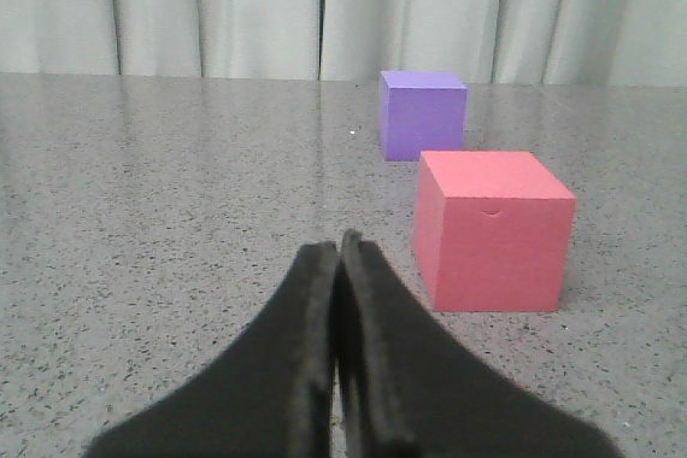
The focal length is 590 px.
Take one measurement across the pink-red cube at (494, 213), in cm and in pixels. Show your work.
True span ≈ 8.0 cm
Endpoints: (494, 152), (494, 310)
Span in the image = 310 - 152 = 158 px
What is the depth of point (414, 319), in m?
0.086
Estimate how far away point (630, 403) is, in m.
0.229
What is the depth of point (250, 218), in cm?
36.7
